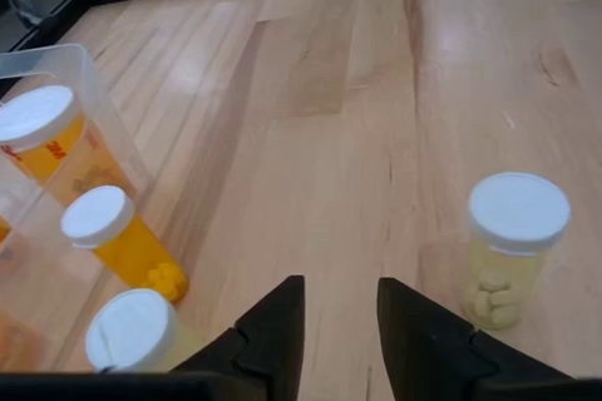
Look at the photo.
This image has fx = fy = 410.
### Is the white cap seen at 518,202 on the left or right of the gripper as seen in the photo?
right

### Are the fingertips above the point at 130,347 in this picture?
yes

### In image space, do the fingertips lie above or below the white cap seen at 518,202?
below

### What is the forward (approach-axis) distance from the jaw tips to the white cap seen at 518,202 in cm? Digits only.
1.5

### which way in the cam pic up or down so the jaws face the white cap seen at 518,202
up

